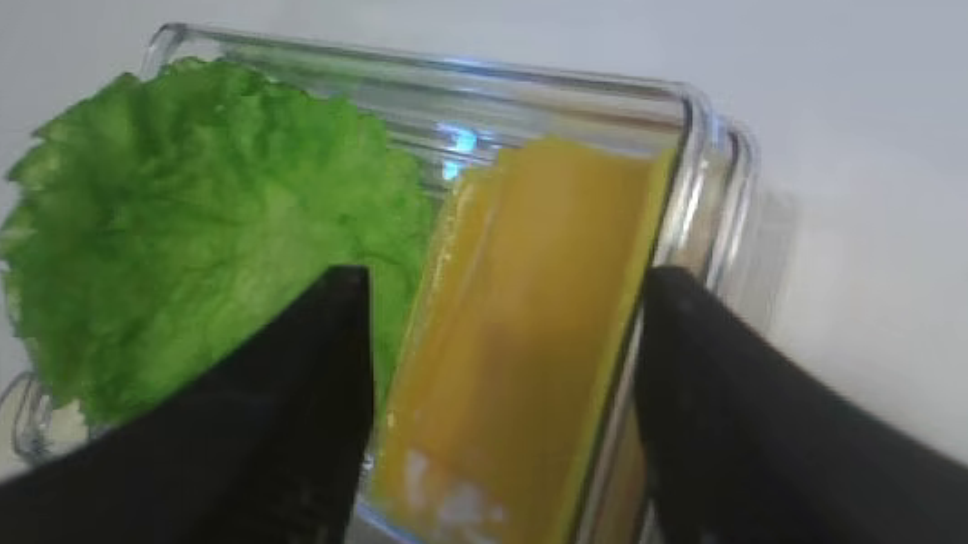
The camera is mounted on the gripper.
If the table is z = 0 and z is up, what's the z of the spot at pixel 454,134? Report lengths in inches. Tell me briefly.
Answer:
Its height is 1.3 inches.
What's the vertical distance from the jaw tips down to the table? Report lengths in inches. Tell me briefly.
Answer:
I'd estimate 4.5 inches.
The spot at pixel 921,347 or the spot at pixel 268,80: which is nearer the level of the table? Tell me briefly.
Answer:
The spot at pixel 921,347 is lower.
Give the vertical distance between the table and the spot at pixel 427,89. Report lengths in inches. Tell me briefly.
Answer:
It's 1.5 inches up.
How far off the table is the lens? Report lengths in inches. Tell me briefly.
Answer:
It's 8.5 inches up.
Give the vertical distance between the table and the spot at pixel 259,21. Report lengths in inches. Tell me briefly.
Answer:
It's 0.0 inches up.
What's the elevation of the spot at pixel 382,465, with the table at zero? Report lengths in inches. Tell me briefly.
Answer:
Its height is 1.6 inches.
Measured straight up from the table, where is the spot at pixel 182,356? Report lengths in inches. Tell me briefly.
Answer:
Its height is 1.7 inches.
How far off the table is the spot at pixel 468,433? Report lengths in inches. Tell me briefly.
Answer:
It's 1.8 inches up.
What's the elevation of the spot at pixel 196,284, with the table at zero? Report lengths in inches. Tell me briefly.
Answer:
It's 1.8 inches up.
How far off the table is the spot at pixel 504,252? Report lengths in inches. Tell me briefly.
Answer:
Its height is 1.5 inches.
